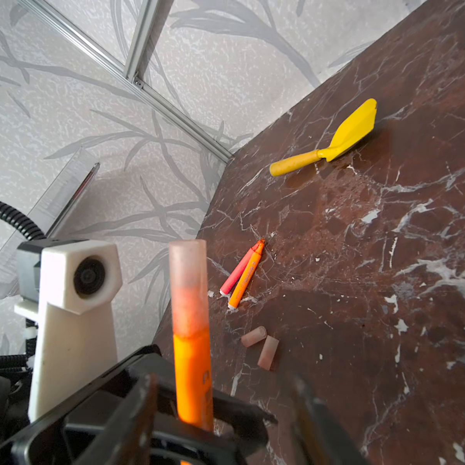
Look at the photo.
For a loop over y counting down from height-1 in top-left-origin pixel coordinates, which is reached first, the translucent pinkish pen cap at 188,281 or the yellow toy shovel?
the translucent pinkish pen cap
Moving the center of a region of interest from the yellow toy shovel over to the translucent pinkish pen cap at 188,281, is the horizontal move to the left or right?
left
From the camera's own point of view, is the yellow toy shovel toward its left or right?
right
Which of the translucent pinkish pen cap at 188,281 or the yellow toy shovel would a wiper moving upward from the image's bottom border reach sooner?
the translucent pinkish pen cap
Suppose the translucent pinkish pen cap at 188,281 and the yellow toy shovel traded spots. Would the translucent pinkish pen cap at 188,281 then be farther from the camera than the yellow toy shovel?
yes
